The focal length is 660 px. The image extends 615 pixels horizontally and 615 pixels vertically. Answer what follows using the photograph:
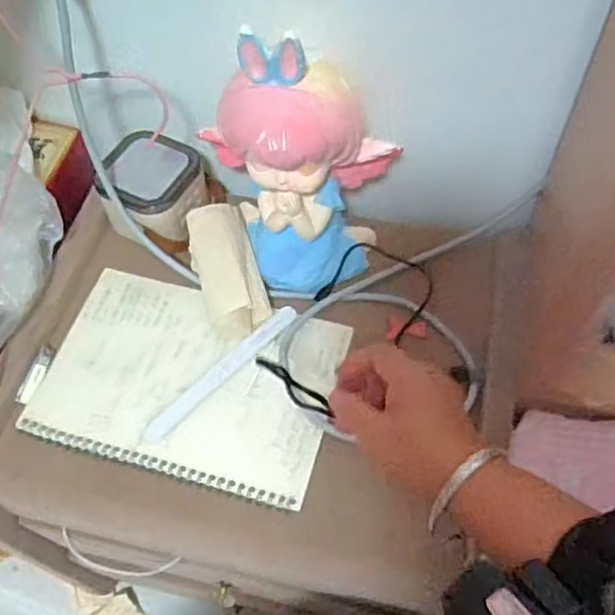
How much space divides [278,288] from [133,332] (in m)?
0.140

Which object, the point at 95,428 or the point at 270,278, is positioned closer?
the point at 95,428

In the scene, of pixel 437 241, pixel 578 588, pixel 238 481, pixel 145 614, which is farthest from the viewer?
pixel 145 614

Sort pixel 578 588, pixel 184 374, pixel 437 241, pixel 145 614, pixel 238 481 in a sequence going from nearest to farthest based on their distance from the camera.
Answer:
1. pixel 578 588
2. pixel 238 481
3. pixel 184 374
4. pixel 437 241
5. pixel 145 614

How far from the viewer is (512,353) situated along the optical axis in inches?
21.73

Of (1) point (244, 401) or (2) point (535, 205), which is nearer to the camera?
(1) point (244, 401)

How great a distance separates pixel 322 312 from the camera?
0.607 m

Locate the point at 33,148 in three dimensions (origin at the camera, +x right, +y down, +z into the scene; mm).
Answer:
(-275, -159, 659)

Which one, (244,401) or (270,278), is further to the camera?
(270,278)

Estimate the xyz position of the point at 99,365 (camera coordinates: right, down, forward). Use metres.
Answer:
(-0.185, 0.051, 0.584)

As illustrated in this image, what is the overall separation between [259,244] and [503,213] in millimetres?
231

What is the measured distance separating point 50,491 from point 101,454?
0.176 feet

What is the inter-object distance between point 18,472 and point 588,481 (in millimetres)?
442

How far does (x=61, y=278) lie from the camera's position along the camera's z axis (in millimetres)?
608

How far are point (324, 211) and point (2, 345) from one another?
0.989ft

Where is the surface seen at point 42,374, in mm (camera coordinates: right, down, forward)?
(-233, 59, 577)

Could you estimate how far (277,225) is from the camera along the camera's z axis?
577mm

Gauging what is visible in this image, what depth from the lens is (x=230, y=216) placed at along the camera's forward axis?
24.33 inches

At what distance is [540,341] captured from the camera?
0.540 meters

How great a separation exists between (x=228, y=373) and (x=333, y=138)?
21.8 centimetres

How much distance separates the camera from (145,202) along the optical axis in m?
0.604

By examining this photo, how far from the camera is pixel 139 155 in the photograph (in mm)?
637

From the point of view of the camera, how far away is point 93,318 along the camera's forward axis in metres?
0.607
